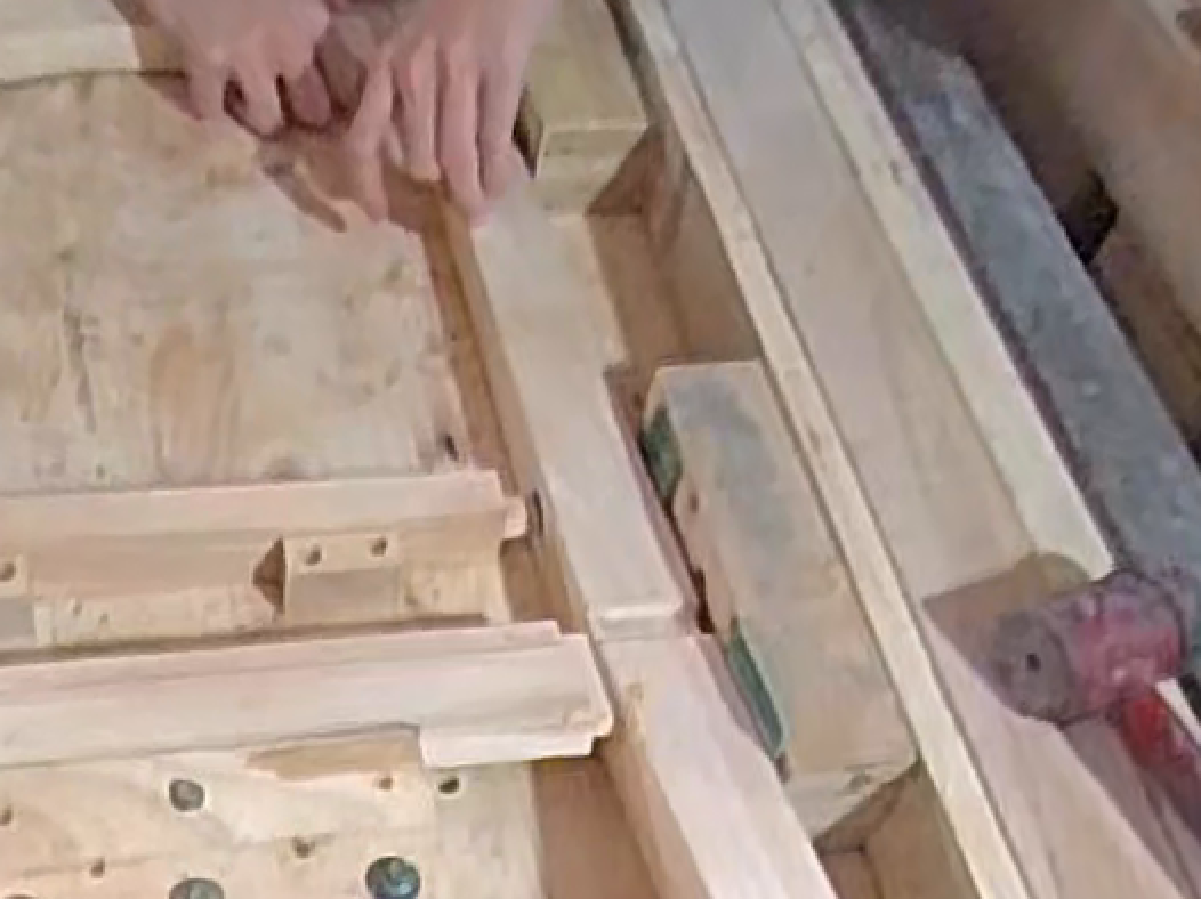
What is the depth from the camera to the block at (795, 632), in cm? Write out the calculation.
Edge pixels: (668, 365), (856, 846)
True size across the view ≈ 21.7 cm
Apparent size = √((856 - 668)² + (846 - 365)²) = 516 px
Focal length ≈ 1620 px
Distance from the camera = focal length · true size / apparent size = 1620 · 21.7 / 516 = 68.1 cm
